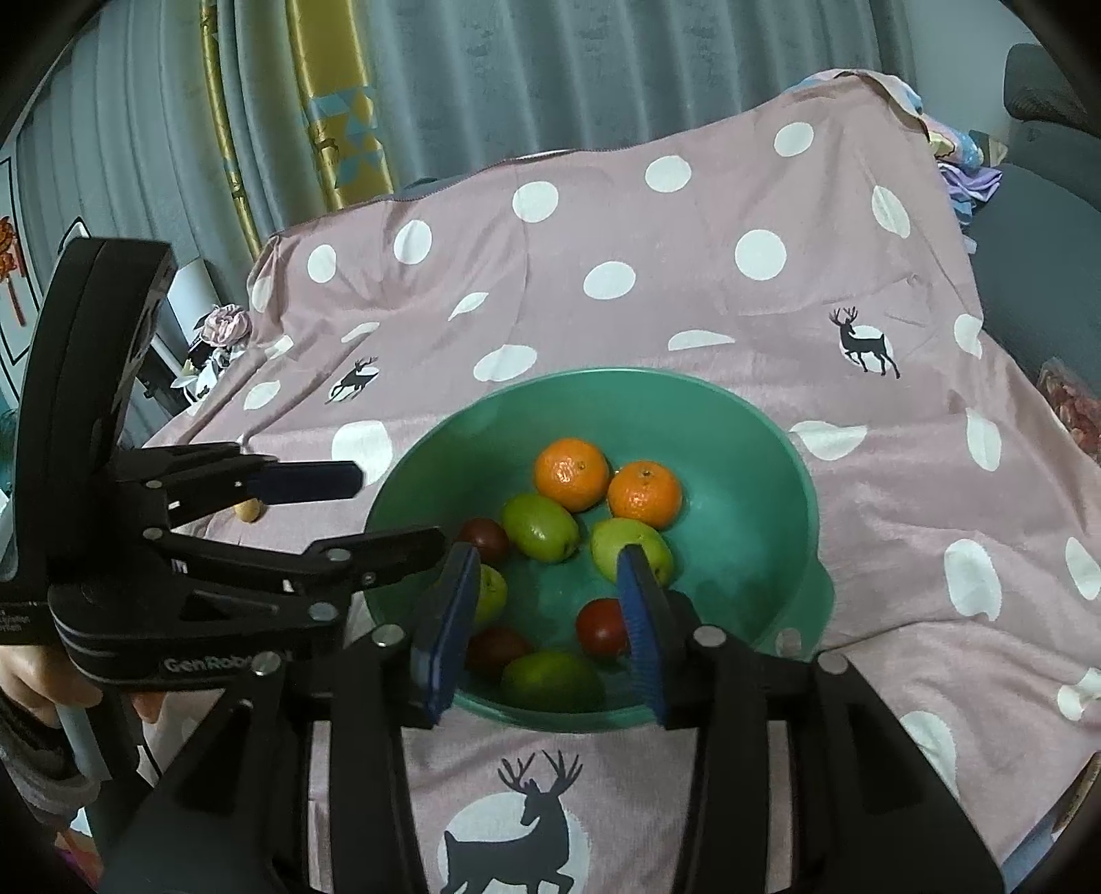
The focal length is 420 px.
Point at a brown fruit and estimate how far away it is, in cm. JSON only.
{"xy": [490, 553], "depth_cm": 23.6}
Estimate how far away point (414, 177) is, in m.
0.86
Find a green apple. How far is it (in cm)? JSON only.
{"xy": [544, 532], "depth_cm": 22.9}
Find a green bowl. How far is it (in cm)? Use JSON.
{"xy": [743, 538], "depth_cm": 21.5}
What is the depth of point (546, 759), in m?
0.15
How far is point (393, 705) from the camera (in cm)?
6.2
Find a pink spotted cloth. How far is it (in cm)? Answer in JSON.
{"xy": [705, 252], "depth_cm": 47.9}
